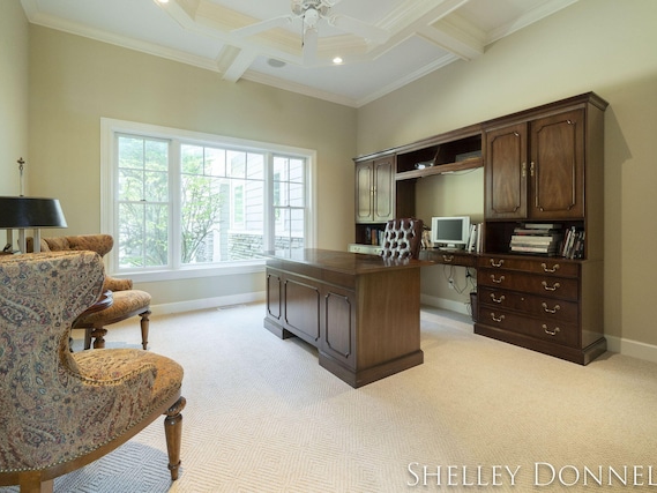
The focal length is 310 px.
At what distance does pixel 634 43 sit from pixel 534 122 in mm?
923

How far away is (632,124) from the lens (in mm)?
2681

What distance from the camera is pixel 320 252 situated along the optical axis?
138 inches

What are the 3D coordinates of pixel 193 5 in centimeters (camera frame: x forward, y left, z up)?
(310, 134, 240)

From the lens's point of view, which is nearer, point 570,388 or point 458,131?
point 570,388

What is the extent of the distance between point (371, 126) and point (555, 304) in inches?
155

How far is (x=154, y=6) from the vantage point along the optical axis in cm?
322

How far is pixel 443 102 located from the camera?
4219mm

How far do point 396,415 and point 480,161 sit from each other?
273 cm

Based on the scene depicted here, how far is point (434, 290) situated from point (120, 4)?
195 inches

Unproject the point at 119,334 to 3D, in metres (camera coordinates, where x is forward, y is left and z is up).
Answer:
(3.31, 2.22, -0.93)

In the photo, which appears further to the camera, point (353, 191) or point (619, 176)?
point (353, 191)

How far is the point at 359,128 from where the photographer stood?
5682mm

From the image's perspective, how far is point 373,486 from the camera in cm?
137

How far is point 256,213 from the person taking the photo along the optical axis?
4.90 metres

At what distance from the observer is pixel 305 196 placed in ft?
17.3

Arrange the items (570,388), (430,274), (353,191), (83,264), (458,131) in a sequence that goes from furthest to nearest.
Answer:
(353,191) > (430,274) > (458,131) > (570,388) > (83,264)

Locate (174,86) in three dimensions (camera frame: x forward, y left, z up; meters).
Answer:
(4.06, 2.00, 2.09)

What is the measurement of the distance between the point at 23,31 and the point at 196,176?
210cm

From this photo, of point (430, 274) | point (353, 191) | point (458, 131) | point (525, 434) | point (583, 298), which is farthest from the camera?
point (353, 191)

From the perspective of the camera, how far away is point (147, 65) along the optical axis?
389 cm

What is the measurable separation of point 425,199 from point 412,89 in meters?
1.65
